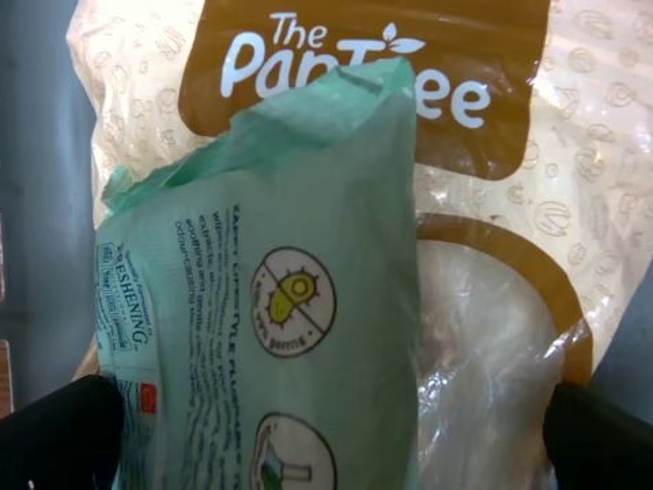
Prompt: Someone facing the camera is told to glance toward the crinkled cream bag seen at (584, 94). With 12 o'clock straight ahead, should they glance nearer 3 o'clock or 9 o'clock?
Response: 9 o'clock

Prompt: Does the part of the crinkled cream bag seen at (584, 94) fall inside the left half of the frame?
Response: no

